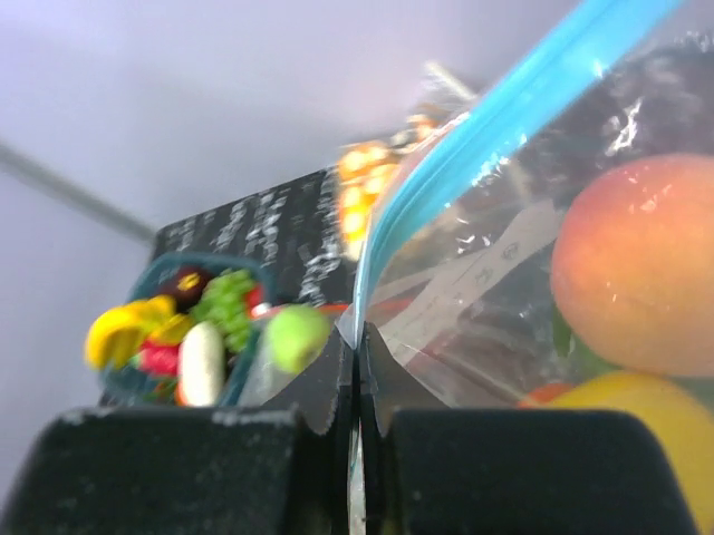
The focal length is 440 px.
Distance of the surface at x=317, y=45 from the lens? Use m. The depth is 0.566 m.
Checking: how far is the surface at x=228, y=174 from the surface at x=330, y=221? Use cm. 25.8 cm or so.
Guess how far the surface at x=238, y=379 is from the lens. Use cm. It's about 54.3 cm away.
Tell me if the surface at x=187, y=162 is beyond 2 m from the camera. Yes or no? no
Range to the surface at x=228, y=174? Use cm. The camera is 82.5 cm from the surface at x=228, y=174.
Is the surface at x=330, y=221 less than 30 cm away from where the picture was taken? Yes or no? no
